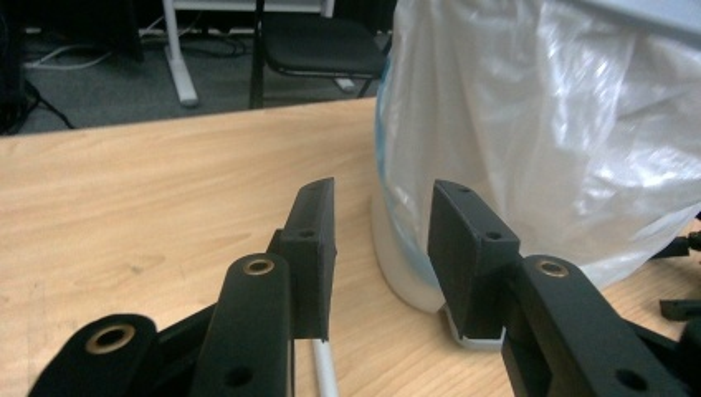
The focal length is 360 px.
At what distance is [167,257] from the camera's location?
29.3 centimetres

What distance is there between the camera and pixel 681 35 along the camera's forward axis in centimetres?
12.6

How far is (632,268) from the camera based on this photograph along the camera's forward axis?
0.731 ft

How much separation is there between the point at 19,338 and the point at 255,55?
93.3 cm

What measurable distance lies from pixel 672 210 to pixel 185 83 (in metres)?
1.64

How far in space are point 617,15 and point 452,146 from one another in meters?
0.08

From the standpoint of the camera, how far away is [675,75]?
0.13 m

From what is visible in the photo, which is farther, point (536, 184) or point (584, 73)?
point (536, 184)

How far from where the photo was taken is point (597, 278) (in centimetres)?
22.8

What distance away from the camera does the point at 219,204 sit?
344mm

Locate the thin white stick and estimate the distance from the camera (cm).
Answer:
(326, 373), 24.6 cm

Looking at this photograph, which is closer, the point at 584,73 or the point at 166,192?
the point at 584,73

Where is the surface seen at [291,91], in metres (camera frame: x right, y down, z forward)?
(-0.254, -0.462, 1.547)

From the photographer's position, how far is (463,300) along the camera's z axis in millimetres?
81

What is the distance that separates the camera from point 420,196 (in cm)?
23.1

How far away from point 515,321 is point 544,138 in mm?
98

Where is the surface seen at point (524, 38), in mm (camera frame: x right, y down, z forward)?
(70, -64, 143)

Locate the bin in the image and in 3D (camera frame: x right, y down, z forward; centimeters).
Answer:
[536,124], at (7.6, -3.0, 14.5)

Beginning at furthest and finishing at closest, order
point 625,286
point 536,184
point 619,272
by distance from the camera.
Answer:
1. point 625,286
2. point 619,272
3. point 536,184
